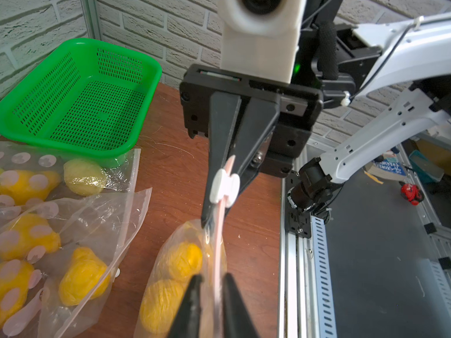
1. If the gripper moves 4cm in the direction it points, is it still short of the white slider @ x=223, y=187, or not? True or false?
False.
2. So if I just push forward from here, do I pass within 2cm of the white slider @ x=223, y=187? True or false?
False.
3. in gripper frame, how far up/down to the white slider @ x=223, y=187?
Up: 3.5cm.
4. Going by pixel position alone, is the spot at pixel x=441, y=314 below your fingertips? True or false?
True.
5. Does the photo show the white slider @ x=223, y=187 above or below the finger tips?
Above.
